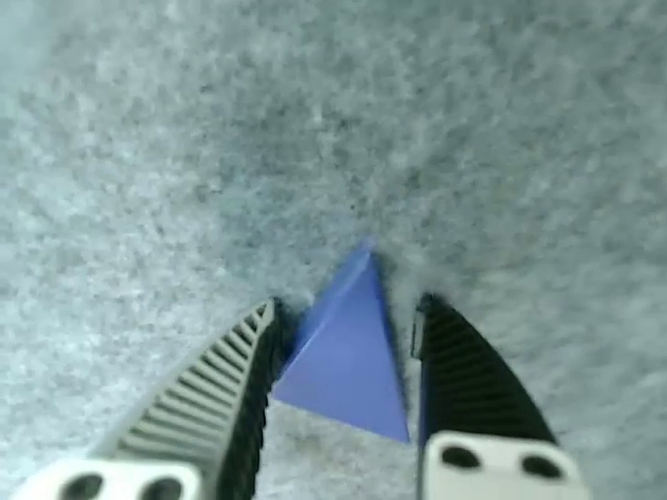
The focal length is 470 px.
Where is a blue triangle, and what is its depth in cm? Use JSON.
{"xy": [339, 374], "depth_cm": 12.3}
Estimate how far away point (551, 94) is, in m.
0.097
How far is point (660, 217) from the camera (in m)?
0.114
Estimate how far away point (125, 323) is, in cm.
11.7
